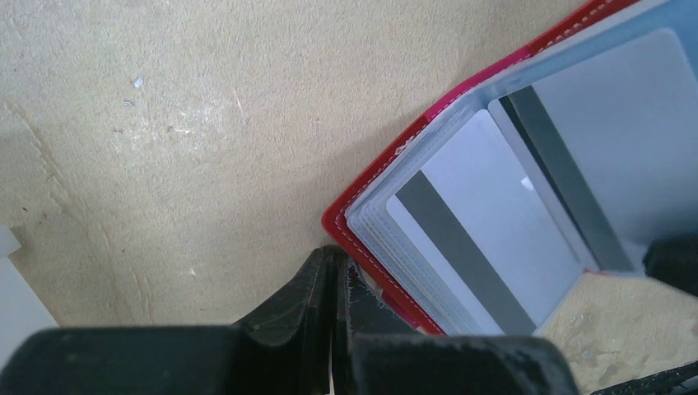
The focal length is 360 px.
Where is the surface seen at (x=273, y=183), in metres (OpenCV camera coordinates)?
(-0.032, -0.006, 0.141)

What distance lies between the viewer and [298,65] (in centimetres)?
12.9

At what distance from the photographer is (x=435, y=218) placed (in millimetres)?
128

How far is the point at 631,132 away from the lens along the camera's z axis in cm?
10.3

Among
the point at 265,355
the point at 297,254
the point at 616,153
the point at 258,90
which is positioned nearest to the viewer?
the point at 265,355

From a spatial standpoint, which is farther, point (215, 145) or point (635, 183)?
point (215, 145)

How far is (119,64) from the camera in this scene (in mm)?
122

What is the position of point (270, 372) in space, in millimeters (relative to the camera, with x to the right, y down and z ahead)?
(-11, 23, 46)

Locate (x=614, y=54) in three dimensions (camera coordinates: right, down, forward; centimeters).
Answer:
(7.1, -3.9, 9.5)

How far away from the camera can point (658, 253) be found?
0.110 metres

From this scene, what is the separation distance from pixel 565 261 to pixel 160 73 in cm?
17.1

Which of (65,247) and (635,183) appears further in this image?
(65,247)

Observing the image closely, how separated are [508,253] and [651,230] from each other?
0.147ft

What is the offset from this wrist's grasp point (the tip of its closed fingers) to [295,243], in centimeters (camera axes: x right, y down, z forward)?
(-1.7, -0.6, 0.1)

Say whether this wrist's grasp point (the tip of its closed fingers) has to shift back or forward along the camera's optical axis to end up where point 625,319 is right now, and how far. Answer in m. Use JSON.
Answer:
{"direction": "forward", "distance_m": 0.037}

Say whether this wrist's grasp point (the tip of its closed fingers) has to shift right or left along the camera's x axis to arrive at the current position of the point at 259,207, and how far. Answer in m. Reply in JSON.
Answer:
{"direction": "left", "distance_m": 0.030}

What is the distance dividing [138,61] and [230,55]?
31mm

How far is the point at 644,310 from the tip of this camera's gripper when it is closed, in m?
0.168

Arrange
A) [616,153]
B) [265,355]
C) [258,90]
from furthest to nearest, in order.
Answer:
[258,90] → [616,153] → [265,355]

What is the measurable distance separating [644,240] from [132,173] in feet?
0.599

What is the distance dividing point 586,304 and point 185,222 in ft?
0.637

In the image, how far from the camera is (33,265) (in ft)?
0.453

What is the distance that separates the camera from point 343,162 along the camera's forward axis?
0.464 ft

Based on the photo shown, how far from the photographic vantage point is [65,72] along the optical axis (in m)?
0.121

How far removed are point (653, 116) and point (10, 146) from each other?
20.7 centimetres

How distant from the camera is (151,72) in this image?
12.4cm

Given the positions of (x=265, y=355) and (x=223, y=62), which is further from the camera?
(x=223, y=62)
